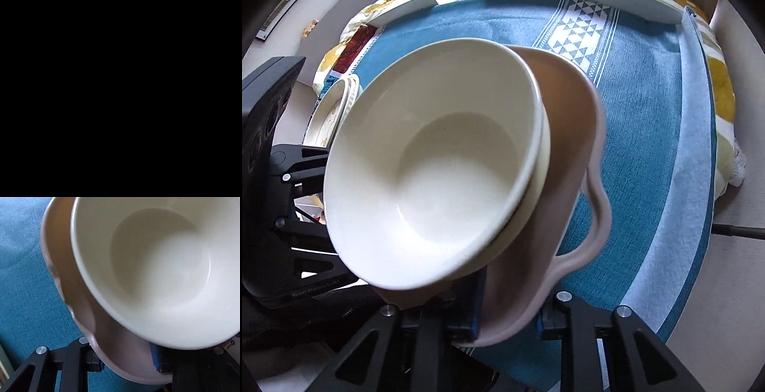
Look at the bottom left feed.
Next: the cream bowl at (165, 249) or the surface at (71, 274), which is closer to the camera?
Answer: the surface at (71, 274)
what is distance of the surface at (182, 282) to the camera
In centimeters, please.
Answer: 10.3 cm
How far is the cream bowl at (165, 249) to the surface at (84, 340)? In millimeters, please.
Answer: 87 mm
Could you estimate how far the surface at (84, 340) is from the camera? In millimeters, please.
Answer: 86 mm
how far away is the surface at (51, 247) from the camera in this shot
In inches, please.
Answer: 2.8 in
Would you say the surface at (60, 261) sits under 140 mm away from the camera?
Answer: yep
